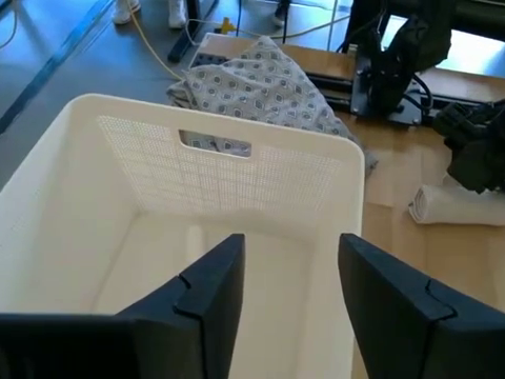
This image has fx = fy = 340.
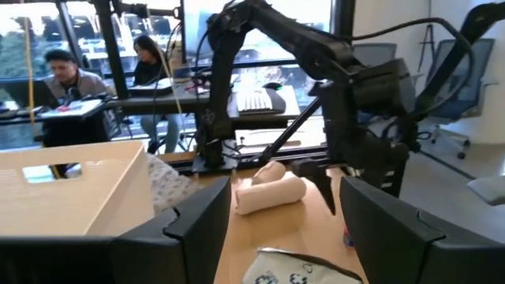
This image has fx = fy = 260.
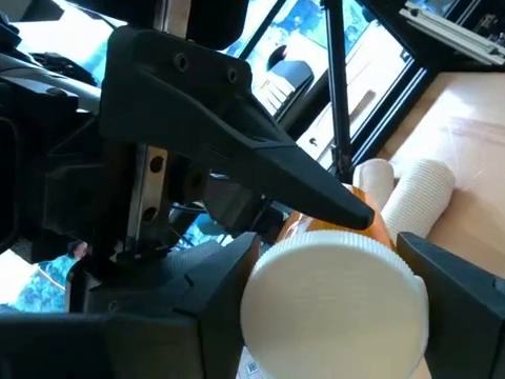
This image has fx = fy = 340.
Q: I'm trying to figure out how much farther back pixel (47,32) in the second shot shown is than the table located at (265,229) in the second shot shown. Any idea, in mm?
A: Around 2281 mm.
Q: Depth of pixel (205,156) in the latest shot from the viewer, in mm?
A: Around 106 mm.
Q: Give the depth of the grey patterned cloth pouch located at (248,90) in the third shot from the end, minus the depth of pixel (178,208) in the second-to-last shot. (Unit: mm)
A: 527 mm.
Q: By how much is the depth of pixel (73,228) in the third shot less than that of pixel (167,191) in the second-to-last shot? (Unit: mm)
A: 441 mm.
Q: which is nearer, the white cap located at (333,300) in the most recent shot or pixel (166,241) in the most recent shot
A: The white cap located at (333,300) in the most recent shot.
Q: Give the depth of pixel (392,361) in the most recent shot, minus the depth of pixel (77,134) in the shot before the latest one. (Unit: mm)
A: -1744 mm.
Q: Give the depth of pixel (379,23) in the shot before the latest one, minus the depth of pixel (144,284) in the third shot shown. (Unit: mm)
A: 2497 mm.
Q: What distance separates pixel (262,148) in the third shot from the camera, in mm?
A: Around 103 mm.
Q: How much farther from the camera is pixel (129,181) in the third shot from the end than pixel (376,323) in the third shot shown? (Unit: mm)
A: 378 mm.
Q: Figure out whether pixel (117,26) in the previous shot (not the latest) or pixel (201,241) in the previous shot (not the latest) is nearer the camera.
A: Pixel (201,241) in the previous shot (not the latest).
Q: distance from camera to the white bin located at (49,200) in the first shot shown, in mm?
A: Around 332 mm.
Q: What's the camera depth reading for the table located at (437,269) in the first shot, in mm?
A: Around 480 mm.
